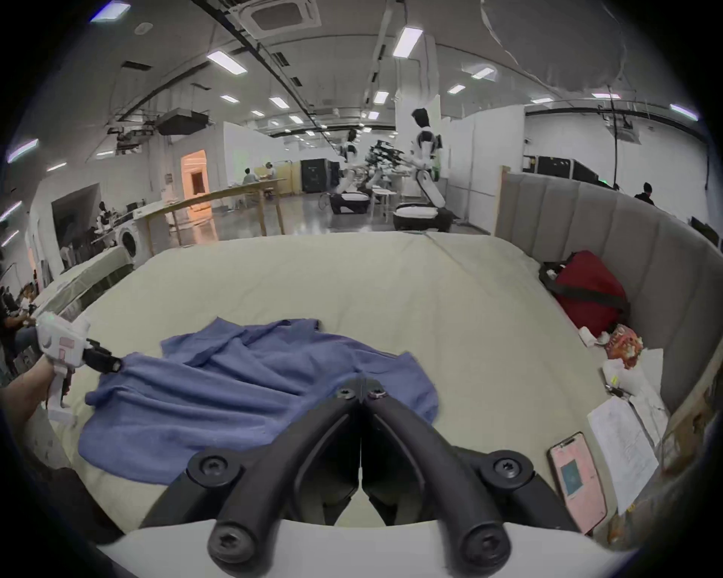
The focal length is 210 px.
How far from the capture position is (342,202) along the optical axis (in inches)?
136.47

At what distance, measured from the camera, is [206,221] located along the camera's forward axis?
484.8cm

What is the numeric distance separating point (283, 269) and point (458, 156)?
11.714 ft

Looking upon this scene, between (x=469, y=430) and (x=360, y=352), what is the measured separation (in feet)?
0.635

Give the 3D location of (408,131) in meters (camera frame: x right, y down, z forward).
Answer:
(1.213, -4.068, 4.437)

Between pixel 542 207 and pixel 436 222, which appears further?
pixel 436 222

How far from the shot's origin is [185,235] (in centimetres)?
377.8

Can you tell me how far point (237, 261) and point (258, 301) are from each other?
14.12 inches

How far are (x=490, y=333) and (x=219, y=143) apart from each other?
777.8 cm

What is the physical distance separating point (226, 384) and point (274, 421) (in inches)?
3.69

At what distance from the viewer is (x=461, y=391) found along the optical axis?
0.263 meters

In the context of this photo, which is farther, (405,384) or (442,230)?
(442,230)

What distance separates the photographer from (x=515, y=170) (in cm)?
177.1

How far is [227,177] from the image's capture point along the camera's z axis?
521.3 centimetres

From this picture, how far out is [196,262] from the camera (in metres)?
0.756

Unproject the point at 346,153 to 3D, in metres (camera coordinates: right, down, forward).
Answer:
(-0.255, -2.263, 3.103)

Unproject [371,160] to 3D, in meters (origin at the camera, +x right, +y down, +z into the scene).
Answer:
(0.177, -2.293, 3.374)

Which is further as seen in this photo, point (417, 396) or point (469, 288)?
point (469, 288)

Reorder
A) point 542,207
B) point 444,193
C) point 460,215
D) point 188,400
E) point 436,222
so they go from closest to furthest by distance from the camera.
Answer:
point 188,400 → point 542,207 → point 436,222 → point 460,215 → point 444,193

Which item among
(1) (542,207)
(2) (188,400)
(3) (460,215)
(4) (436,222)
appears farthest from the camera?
(3) (460,215)

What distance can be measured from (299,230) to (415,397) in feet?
10.125

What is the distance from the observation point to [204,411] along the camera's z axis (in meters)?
0.210

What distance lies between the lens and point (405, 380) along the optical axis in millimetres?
274
